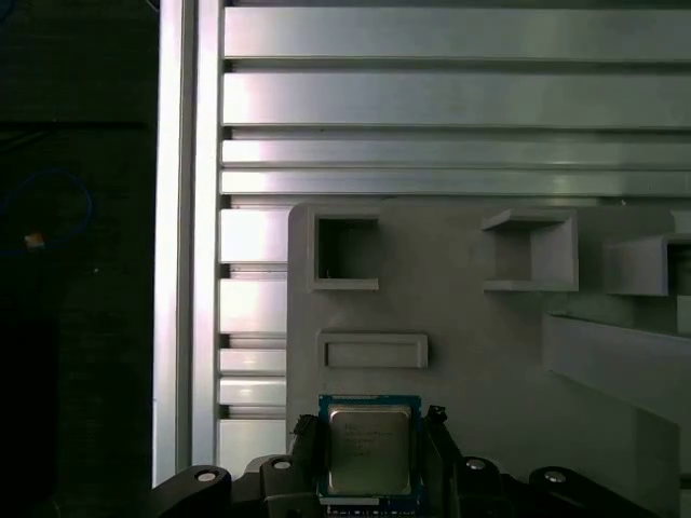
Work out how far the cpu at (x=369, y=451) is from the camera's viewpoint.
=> 15.2 cm.
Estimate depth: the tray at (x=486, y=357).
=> 23.6 cm.
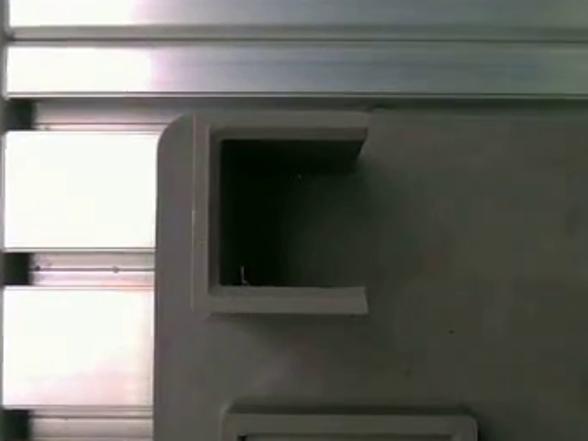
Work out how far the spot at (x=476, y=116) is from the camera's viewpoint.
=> 18.0 cm.
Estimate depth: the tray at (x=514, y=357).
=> 16.5 cm.
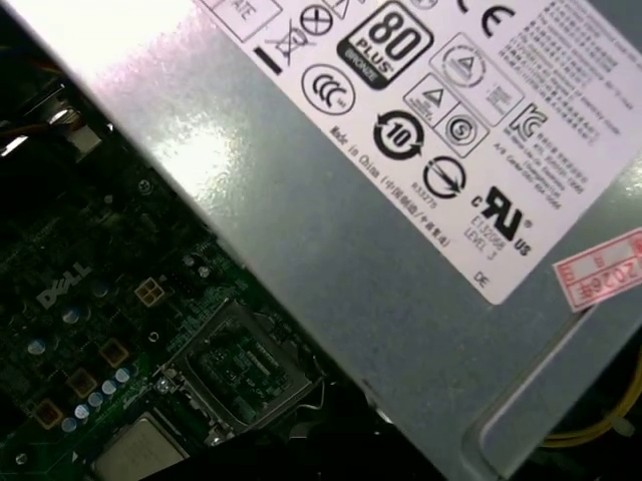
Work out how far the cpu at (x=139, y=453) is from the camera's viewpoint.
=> 17.2 cm.
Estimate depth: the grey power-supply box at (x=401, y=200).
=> 5.2 cm.
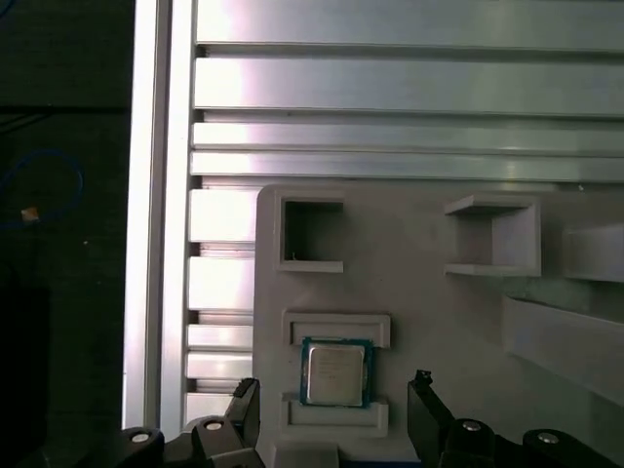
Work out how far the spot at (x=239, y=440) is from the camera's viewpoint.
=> 10.0 cm.
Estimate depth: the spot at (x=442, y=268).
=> 22.0 cm.
